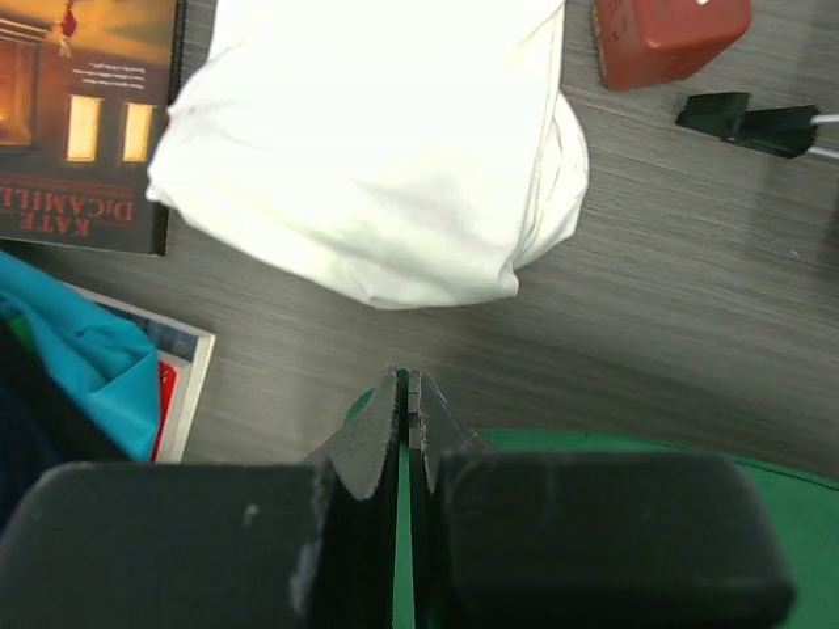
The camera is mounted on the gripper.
1. Looking at this photo, which side of the red block seen at (653, 42) holds the brown book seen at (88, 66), right or left?
left
2. To move the view from the brown book over to the red block seen at (653, 42), should the camera pan right or left?
right
